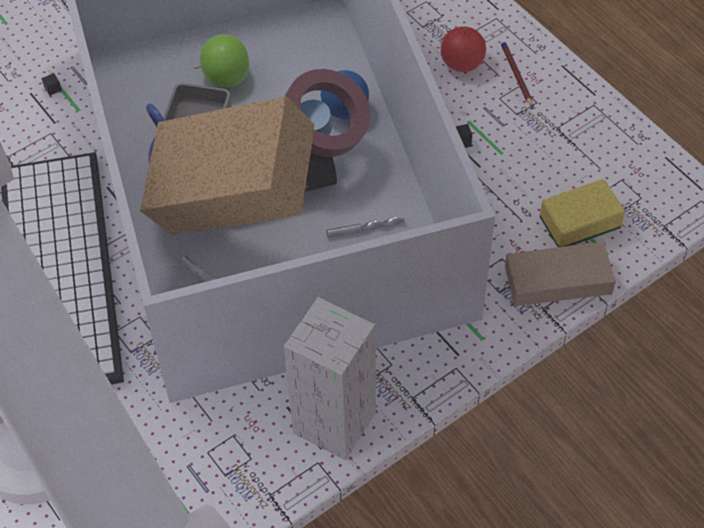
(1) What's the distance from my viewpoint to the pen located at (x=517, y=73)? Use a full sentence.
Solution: The pen located at (x=517, y=73) has a depth from the camera of 1.92m.
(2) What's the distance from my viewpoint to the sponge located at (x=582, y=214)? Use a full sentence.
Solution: The sponge located at (x=582, y=214) has a depth from the camera of 1.74m.
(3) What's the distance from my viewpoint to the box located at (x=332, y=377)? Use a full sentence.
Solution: The box located at (x=332, y=377) has a depth from the camera of 1.44m.
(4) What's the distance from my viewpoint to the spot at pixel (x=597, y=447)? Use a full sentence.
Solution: The spot at pixel (x=597, y=447) has a depth from the camera of 2.49m.
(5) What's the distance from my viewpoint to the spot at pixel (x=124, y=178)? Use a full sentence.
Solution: The spot at pixel (x=124, y=178) has a depth from the camera of 1.83m.
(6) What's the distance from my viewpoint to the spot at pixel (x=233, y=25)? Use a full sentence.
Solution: The spot at pixel (x=233, y=25) has a depth from the camera of 1.99m.
